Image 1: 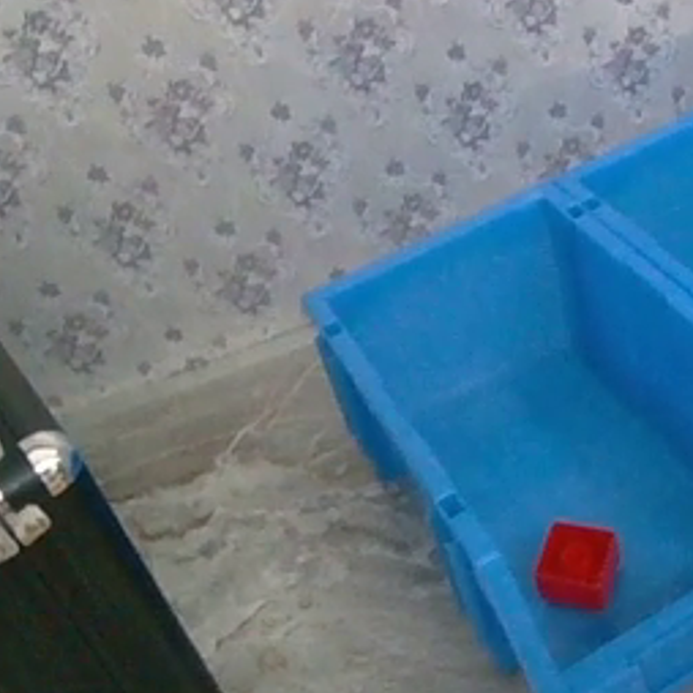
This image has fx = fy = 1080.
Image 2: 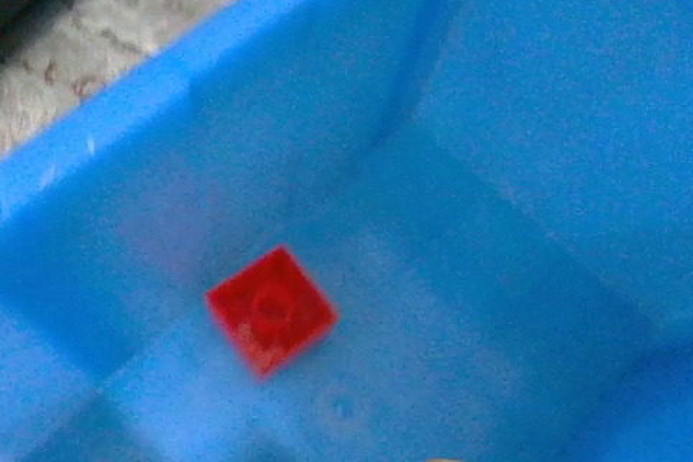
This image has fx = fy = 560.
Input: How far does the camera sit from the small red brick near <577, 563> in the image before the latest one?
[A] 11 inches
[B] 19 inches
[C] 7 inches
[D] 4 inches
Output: [B] 19 inches
